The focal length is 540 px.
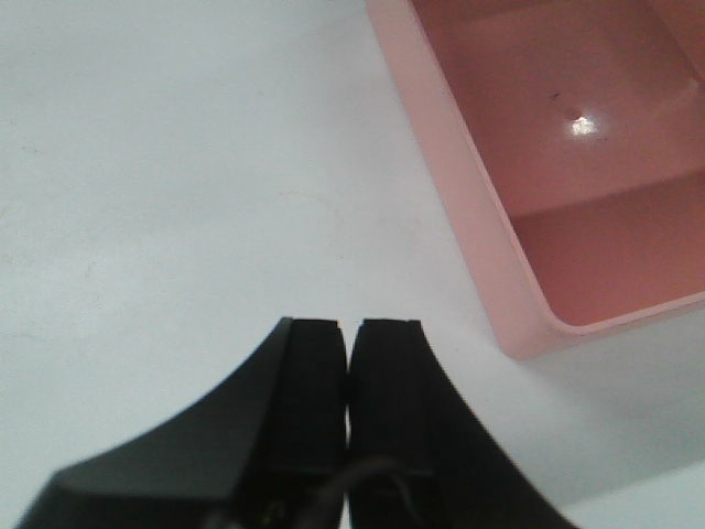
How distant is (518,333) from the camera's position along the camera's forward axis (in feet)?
0.941

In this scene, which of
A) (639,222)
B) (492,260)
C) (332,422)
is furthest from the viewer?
(639,222)

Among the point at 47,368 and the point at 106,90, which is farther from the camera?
the point at 106,90

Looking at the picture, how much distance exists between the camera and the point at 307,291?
340 millimetres

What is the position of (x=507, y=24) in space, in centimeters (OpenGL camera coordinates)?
(12.8, 16.5, -41.9)

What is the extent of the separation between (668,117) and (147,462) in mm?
429

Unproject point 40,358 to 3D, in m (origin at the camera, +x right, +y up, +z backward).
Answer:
(-0.180, -0.071, -0.331)

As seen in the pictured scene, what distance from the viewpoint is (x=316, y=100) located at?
1.328ft

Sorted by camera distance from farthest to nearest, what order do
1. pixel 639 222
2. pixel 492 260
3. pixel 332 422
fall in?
pixel 639 222, pixel 492 260, pixel 332 422

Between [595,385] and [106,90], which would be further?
[106,90]

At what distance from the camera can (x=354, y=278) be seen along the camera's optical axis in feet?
1.132

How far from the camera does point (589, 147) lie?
379mm

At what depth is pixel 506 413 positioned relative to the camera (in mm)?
305

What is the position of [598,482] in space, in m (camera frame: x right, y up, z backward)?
(0.139, -0.130, -0.295)

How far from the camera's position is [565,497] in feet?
0.961

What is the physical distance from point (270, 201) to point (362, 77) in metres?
0.124

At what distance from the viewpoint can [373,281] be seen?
34.4 centimetres

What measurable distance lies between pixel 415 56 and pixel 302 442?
0.948ft

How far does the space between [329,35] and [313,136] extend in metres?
0.096

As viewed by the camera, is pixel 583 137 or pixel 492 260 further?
pixel 583 137

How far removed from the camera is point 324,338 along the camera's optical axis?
108mm

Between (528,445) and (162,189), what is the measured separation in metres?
0.279

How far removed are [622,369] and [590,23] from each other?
0.266 metres
